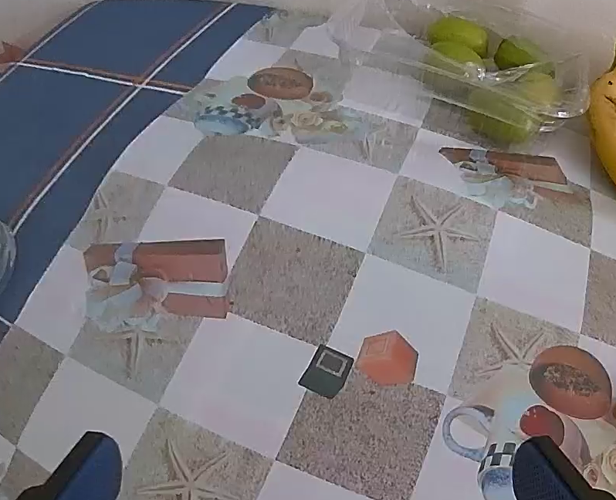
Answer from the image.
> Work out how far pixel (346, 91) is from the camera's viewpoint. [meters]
0.36 meters.
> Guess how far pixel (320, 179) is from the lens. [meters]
0.30 meters.
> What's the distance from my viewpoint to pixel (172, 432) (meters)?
0.22 meters.
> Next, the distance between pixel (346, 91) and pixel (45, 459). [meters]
0.33 meters.
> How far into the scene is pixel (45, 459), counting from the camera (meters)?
0.21 meters.
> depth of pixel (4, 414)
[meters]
0.22 meters.
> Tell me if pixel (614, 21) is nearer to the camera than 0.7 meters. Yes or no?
Yes.
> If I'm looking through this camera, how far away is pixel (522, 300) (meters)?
0.25 meters.
